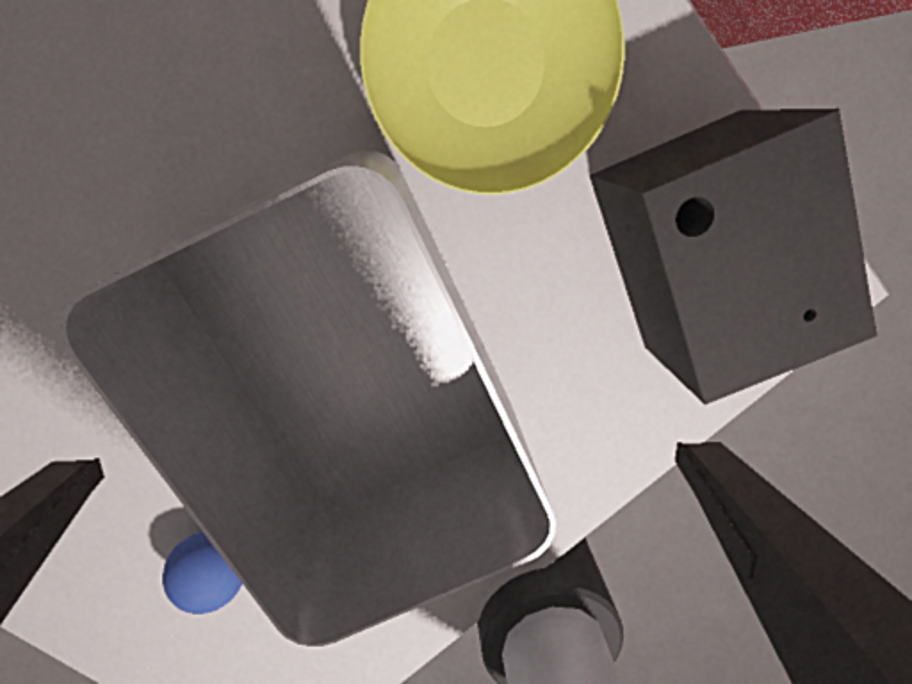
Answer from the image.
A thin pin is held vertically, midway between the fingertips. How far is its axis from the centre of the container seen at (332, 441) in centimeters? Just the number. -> 6
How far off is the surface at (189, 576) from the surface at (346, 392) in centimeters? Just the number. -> 12
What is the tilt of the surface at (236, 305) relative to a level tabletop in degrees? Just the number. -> 0
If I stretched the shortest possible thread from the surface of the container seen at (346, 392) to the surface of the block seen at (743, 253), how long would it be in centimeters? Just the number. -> 8
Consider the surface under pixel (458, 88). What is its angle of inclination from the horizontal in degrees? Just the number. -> 0
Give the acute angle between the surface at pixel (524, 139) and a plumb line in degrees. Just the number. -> 57
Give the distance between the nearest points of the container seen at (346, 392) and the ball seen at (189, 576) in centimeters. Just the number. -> 4
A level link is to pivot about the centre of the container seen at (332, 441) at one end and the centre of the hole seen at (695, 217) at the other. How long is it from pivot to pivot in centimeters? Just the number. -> 16
